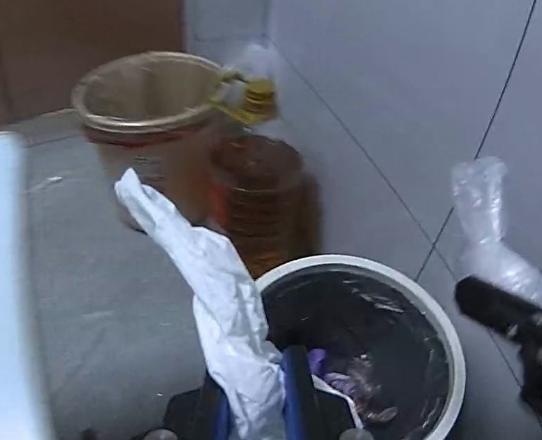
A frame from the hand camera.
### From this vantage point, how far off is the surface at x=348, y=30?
53.1 centimeters.

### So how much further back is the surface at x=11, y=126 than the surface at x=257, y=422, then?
82.7 centimeters.

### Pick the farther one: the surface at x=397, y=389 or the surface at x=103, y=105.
The surface at x=103, y=105.

